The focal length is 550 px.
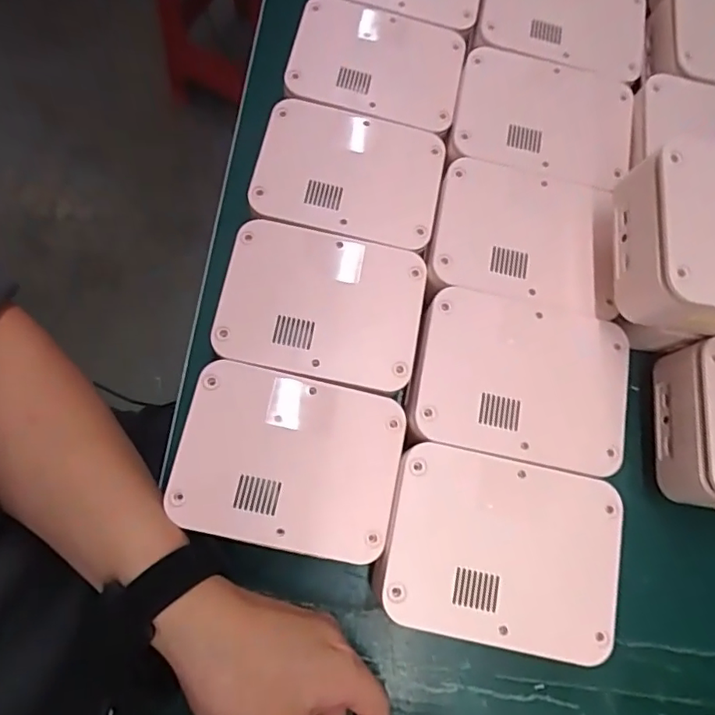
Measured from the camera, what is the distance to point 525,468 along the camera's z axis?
1.046 feet

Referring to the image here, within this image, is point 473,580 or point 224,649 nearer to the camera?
point 224,649

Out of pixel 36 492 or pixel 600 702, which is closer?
pixel 36 492

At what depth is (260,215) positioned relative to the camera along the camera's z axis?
36.0 cm

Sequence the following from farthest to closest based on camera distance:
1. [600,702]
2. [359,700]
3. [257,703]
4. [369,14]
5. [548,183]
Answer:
[369,14] → [548,183] → [600,702] → [359,700] → [257,703]

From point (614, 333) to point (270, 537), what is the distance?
9.65 inches

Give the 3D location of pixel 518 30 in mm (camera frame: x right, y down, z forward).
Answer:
(121, -246, 410)

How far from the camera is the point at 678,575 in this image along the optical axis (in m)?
0.356

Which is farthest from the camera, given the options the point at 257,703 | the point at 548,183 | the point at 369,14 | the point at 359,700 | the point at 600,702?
the point at 369,14

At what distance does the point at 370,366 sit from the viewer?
0.341 m

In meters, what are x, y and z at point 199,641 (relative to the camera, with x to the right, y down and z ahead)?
(-0.074, 0.133, 0.258)

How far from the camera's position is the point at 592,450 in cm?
32.8

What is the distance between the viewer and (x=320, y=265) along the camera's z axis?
35.7 centimetres

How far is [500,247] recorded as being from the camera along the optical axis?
0.360 meters

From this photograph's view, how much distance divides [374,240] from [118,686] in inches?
12.83

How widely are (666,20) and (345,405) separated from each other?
1.268 feet

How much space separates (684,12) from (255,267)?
36.6 centimetres

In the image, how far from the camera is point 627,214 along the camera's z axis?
12.83 inches

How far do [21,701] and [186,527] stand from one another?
13.1 cm

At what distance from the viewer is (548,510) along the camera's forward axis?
1.023ft

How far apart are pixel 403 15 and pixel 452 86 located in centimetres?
6.8

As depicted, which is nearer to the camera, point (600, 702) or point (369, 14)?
point (600, 702)

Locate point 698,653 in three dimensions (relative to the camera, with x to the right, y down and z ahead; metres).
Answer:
(0.206, 0.179, 0.340)
